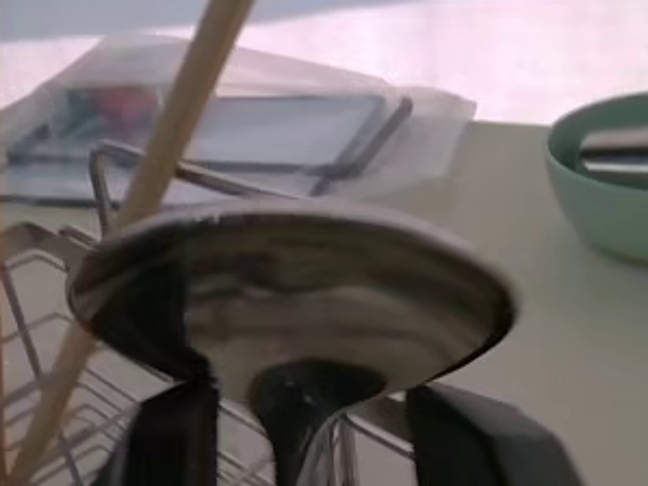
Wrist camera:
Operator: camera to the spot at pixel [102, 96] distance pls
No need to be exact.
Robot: Approximately 73 centimeters.
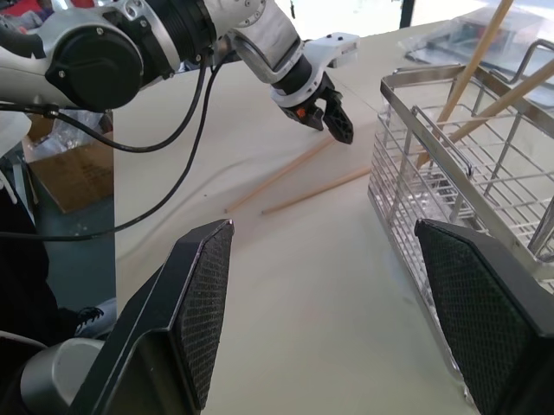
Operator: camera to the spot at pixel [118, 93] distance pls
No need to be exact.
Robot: Approximately 26 centimeters.
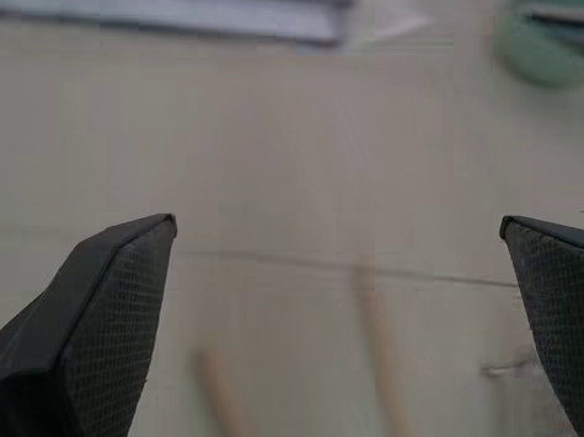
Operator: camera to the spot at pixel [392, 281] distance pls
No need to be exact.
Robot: Approximately 32 centimeters.
